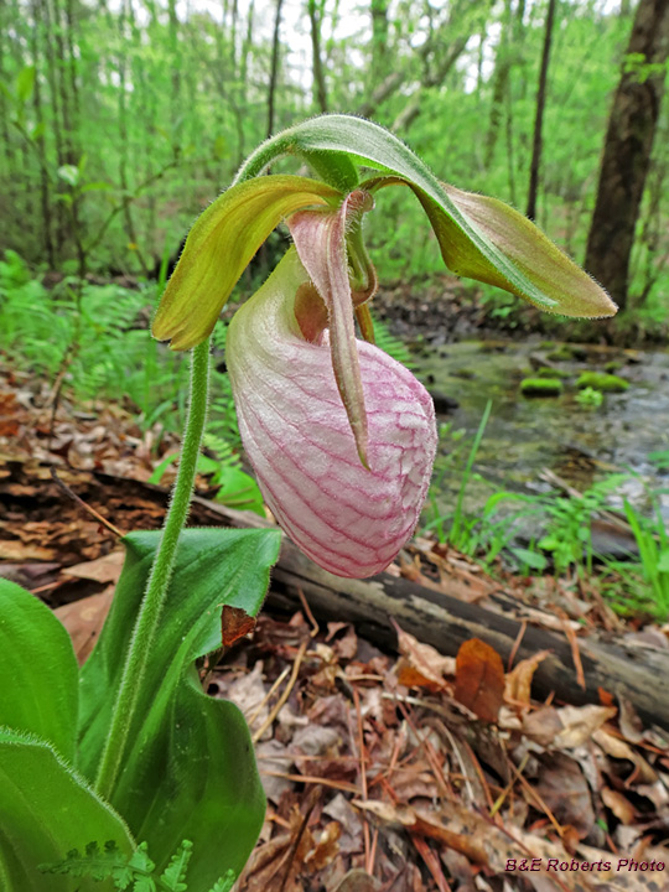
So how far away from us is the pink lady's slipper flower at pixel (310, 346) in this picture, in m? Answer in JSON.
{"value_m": 0.124}
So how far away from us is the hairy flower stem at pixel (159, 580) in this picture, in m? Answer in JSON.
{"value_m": 0.127}
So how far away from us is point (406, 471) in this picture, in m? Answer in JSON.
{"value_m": 0.114}
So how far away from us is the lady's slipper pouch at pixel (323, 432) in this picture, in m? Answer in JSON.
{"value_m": 0.112}
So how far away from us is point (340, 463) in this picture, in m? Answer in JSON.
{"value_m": 0.111}
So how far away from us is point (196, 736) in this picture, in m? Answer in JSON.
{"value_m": 0.132}
